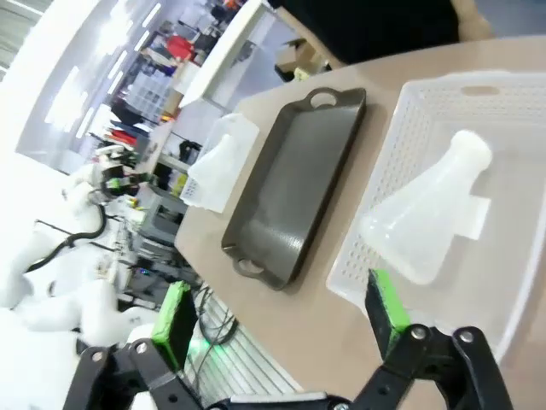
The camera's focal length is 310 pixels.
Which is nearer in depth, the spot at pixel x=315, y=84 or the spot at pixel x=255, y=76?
The spot at pixel x=315, y=84
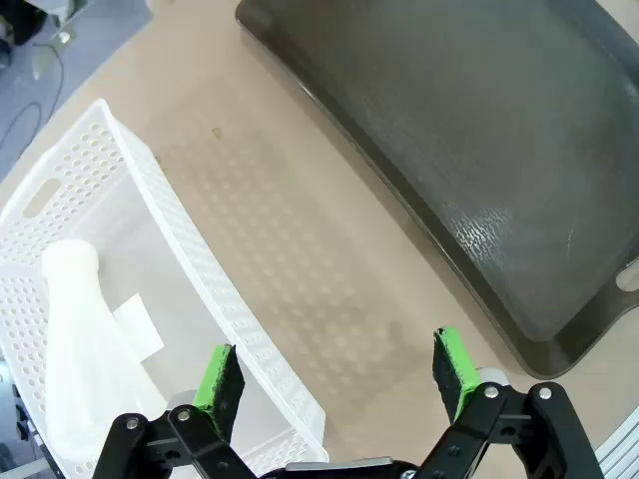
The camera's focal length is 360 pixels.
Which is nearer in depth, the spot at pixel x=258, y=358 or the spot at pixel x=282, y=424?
The spot at pixel x=258, y=358
